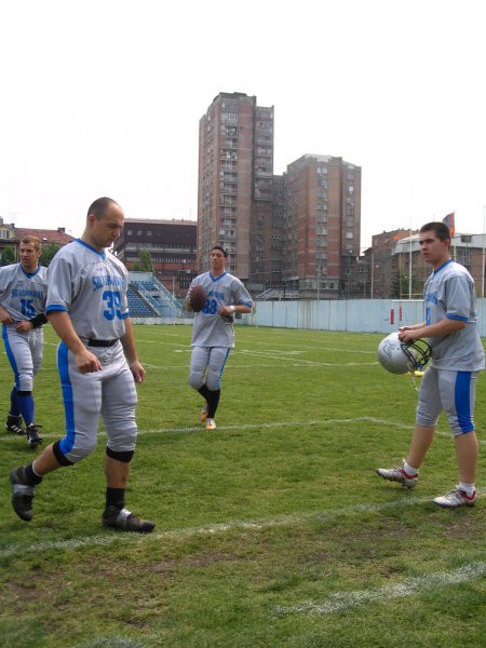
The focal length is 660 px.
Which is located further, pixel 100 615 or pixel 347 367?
pixel 347 367

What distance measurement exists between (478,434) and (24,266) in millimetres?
5354

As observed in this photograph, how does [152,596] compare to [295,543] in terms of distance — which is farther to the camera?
[295,543]

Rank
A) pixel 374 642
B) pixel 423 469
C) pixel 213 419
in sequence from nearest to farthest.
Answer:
pixel 374 642, pixel 423 469, pixel 213 419

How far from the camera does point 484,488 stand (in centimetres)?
535

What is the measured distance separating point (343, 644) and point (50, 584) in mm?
1537

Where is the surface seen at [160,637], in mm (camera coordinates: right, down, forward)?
(-353, 1342, 2832)

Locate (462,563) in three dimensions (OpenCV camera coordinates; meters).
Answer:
(1.24, 1.35, 3.73)

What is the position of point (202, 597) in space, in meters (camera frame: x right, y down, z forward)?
(-0.20, 1.34, 3.23)

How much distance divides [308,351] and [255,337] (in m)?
9.19

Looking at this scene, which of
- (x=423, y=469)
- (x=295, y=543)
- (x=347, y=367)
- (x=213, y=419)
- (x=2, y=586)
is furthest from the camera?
(x=347, y=367)

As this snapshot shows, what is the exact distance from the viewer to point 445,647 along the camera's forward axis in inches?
109

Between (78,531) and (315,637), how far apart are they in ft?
6.24

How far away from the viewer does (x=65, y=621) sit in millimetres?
2986

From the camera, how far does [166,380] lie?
12.9 meters

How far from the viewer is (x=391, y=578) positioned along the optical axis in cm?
352

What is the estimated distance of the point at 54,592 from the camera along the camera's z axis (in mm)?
3307

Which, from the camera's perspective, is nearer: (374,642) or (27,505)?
(374,642)

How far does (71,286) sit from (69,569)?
168cm

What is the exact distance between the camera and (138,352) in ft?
66.0

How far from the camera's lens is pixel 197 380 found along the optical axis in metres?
7.93

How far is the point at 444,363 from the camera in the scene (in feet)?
16.5

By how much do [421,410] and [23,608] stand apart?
11.0 feet
